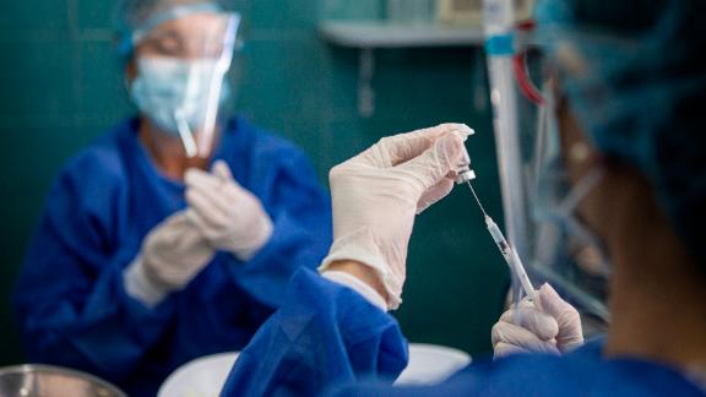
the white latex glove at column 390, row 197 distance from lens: 1.4 metres
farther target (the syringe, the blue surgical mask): the blue surgical mask
